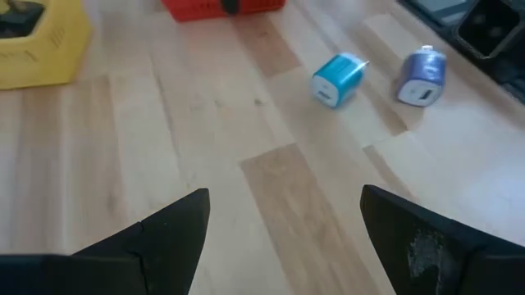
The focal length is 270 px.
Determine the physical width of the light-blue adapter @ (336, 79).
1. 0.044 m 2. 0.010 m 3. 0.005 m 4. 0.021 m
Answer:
1
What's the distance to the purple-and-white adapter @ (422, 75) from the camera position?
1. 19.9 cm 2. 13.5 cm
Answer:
1
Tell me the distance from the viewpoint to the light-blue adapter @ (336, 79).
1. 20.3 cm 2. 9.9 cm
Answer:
1
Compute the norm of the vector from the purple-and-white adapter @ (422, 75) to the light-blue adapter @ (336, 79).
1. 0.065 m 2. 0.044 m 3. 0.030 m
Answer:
1
